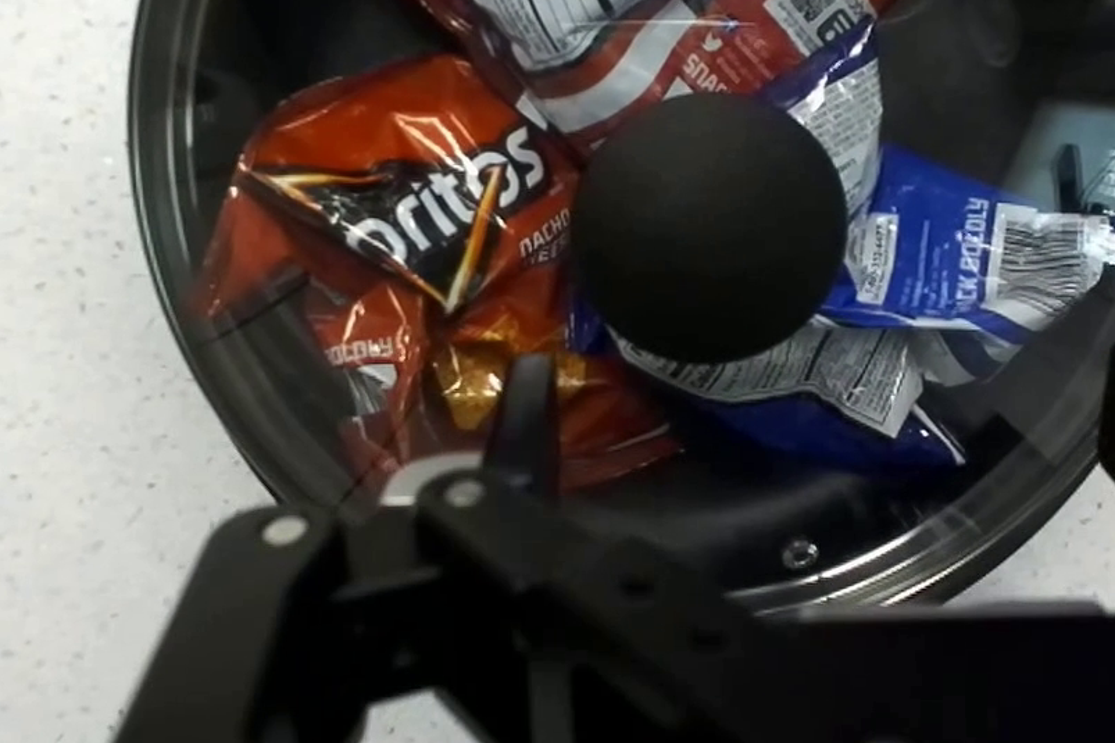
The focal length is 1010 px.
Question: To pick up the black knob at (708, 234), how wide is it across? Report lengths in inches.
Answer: 2.2 inches

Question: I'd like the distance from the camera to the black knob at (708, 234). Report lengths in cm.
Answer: 20.8 centimeters

